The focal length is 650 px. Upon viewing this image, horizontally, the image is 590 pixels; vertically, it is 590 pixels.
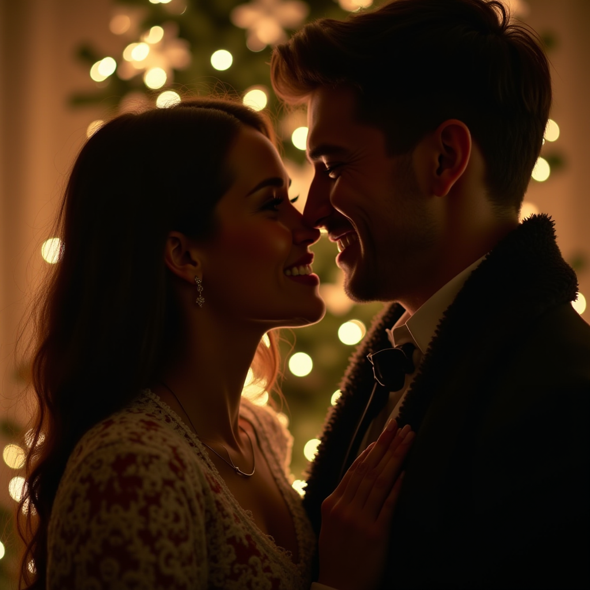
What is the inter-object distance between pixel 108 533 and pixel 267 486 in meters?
0.59

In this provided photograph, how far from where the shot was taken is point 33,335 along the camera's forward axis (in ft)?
5.03

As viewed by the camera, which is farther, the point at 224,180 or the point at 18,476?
the point at 18,476

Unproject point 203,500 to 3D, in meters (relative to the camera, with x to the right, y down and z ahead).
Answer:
(-0.17, 0.38, 1.19)

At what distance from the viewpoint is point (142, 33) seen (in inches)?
91.8

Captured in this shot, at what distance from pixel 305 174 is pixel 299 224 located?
1.00 meters

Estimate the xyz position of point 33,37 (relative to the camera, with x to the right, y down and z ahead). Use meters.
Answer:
(-1.35, -1.33, 3.33)

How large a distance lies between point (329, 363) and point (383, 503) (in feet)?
3.60

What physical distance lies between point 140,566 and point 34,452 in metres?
0.54

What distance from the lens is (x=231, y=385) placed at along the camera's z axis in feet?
5.03

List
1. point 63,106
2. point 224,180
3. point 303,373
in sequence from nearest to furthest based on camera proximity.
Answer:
point 224,180, point 303,373, point 63,106

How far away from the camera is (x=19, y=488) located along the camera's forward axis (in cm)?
212

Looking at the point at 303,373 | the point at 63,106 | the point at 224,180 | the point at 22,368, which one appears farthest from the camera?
the point at 63,106

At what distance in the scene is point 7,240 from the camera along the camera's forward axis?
332 cm

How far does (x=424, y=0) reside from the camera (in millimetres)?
1557

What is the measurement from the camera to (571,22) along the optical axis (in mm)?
3359

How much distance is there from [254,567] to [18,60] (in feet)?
9.90

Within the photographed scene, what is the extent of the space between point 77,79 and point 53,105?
19 cm

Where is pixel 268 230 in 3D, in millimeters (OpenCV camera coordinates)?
(-61, -151, 1501)

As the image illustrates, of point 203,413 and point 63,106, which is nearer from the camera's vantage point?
point 203,413

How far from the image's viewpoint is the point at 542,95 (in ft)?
5.13

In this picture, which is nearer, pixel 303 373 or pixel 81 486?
pixel 81 486

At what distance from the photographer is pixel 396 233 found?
1529mm
